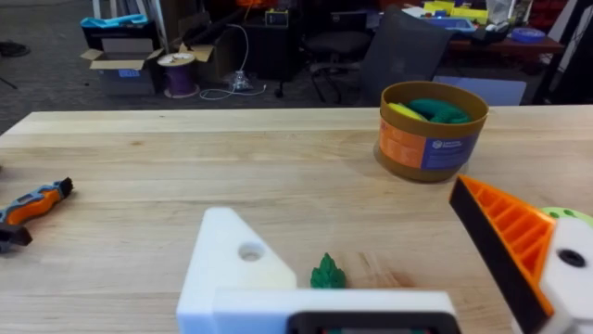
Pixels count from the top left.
point 441,56 distance to camera = 1.137 meters
point 108,44 depth value = 2.892 meters
depth of point 204,42 = 2.993 meters
point 548,138 observed depth = 0.566 meters
